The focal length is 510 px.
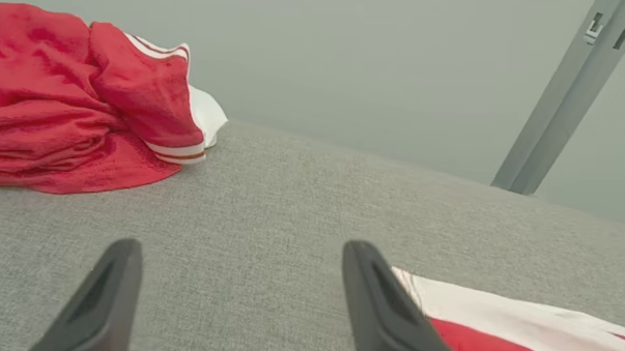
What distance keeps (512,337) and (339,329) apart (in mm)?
87

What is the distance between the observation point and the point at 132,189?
30.2cm

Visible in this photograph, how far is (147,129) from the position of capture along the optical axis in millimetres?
316

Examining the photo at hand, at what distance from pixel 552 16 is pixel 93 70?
1.974 feet

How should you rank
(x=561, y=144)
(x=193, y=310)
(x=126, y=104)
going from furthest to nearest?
(x=561, y=144), (x=126, y=104), (x=193, y=310)

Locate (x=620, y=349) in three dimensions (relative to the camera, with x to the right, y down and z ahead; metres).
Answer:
(0.155, 0.089, 0.274)

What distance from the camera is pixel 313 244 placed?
30.5 centimetres

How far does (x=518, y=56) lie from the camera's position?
0.726 meters

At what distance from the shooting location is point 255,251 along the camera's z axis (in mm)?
284

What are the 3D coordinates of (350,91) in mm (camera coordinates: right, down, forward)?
(51, -117, 746)

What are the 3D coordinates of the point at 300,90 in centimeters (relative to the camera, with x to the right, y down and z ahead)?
(-2.0, -12.0, 74.3)

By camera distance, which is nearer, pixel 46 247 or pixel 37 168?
pixel 46 247

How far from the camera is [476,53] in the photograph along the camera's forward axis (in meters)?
0.723

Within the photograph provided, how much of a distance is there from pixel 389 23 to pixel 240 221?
0.478 metres

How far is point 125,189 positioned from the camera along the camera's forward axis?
30.0 centimetres

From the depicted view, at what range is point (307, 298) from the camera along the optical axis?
263 mm

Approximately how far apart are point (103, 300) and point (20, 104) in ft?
0.772

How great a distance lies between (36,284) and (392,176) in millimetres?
295

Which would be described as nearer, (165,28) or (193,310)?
(193,310)

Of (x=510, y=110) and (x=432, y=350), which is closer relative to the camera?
(x=432, y=350)

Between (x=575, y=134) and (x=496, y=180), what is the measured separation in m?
0.118

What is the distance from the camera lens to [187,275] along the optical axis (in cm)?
25.2

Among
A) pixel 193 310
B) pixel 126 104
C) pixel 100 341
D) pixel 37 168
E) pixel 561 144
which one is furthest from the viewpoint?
pixel 561 144
